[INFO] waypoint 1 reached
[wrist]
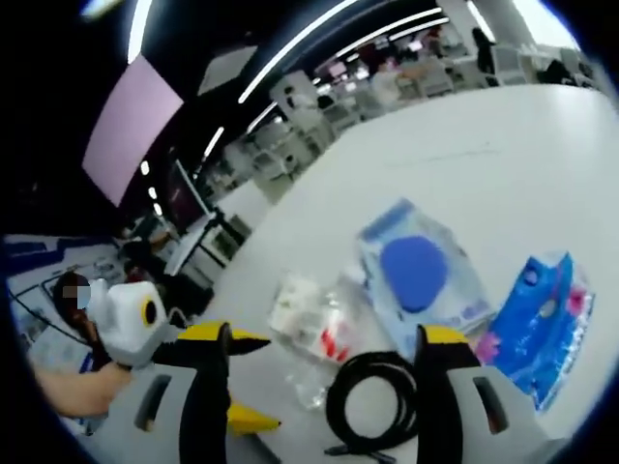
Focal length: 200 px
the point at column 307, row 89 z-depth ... 411 cm.
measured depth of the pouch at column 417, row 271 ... 22 cm.
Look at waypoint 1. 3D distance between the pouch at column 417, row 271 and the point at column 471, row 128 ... 43 cm.
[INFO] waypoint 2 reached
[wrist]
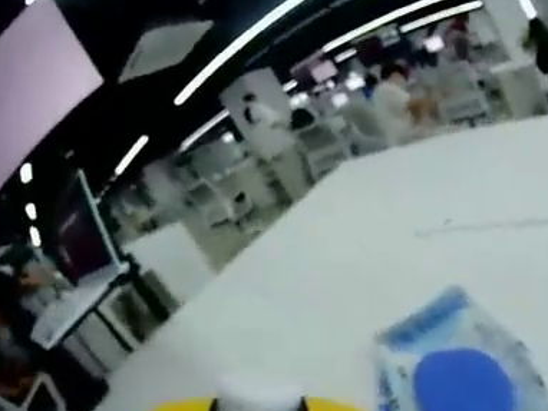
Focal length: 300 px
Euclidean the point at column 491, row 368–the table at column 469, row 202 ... 34 cm.
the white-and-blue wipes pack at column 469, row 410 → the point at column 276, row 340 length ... 27 cm.
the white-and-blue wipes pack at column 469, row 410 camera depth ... 15 cm.
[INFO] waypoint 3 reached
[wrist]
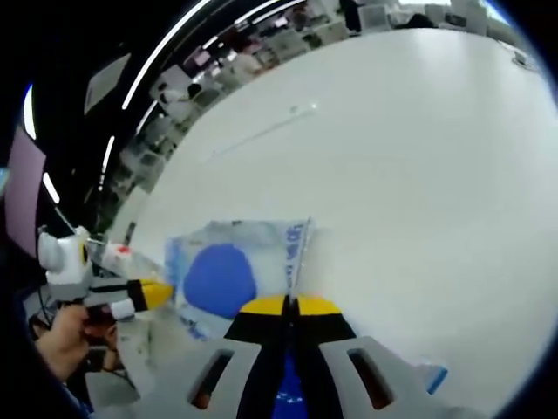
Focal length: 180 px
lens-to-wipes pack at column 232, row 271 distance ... 16 cm.
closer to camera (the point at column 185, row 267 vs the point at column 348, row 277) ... The point at column 348, row 277.
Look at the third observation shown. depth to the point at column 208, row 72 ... 236 cm.
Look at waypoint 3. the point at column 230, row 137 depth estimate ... 38 cm.
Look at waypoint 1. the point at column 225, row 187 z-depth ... 483 cm.
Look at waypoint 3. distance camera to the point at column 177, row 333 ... 17 cm.
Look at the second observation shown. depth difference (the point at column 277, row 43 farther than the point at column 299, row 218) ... 404 cm.
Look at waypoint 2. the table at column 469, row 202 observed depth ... 44 cm.
